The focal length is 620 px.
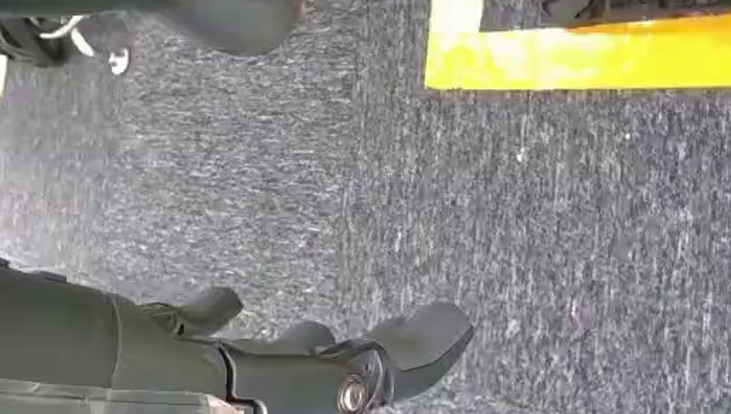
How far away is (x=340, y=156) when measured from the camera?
0.71m

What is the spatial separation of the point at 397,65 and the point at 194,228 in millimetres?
380

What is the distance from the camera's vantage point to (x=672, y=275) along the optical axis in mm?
533

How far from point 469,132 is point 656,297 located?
22.1 centimetres

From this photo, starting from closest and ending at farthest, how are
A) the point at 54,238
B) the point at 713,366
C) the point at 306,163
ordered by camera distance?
the point at 713,366 < the point at 306,163 < the point at 54,238

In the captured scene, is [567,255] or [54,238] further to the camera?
[54,238]

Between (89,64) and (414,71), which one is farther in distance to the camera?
(89,64)

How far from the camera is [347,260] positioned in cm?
71.1

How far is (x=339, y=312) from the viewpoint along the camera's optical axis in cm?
72.0

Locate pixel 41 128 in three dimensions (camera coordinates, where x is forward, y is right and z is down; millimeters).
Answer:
(1076, -601, -145)

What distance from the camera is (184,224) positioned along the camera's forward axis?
0.86m

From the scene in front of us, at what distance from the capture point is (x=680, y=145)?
526 mm

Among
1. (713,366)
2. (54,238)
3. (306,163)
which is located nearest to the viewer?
(713,366)

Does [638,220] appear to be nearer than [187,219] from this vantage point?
Yes

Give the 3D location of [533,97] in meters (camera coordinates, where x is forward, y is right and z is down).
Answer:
(0.591, 0.157, -0.104)

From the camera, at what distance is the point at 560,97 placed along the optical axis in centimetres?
57.8

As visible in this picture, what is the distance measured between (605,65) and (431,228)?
0.746ft

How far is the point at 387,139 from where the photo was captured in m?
0.68

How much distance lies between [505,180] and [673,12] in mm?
200

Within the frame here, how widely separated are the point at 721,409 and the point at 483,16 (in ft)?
1.31

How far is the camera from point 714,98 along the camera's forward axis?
512 mm

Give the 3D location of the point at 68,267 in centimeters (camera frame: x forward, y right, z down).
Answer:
(103.1, -51.9, 10.6)

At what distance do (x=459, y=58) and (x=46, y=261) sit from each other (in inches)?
33.45
